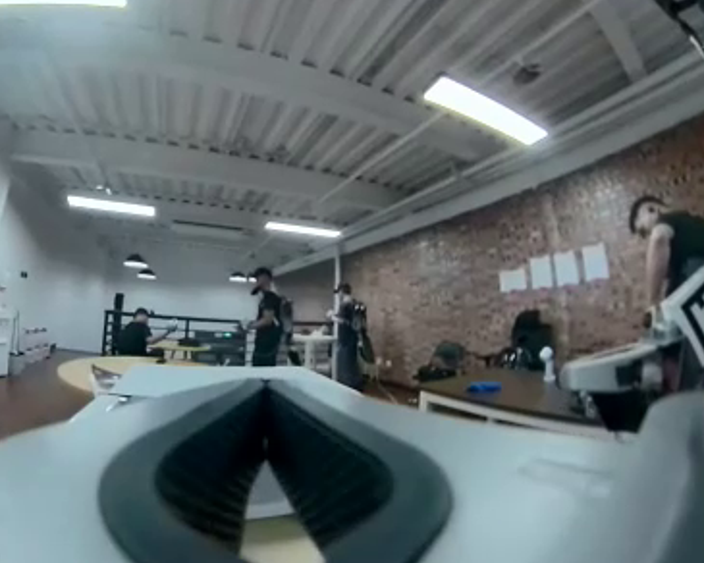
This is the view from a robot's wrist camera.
Operator: What's the camera's distance to the surface at (319,278)? Use metres.
Robot: Looks like 5.56 m.
Operator: Would you say the surface at (305,157) or the surface at (257,53) is farther from the camera?
Robot: The surface at (305,157) is the farther one.
Operator: Tell me the depth offset from the surface at (498,375) to the surface at (406,97). Use metres.
Robot: About 0.47 m.
